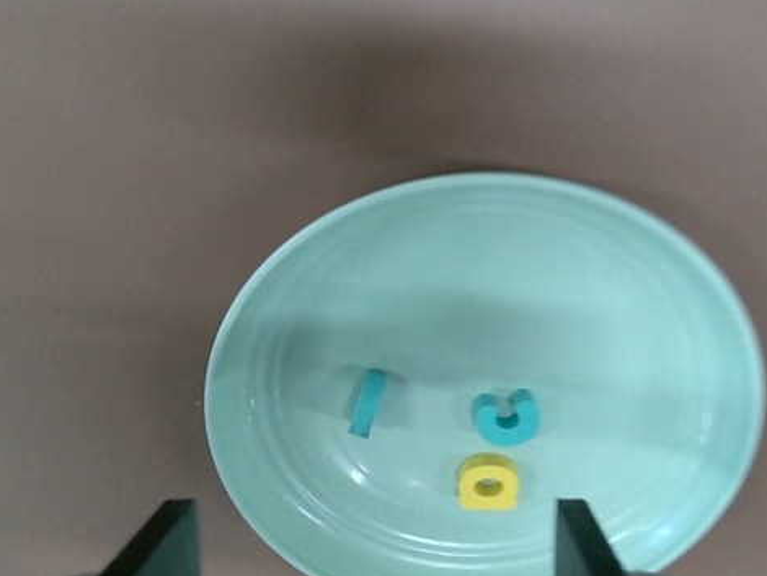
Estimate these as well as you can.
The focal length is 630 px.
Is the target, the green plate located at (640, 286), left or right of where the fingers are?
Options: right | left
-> right
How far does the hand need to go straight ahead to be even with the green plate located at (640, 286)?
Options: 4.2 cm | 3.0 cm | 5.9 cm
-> 5.9 cm
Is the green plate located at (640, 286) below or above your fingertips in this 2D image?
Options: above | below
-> above
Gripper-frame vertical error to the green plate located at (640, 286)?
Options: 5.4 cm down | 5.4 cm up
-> 5.4 cm up
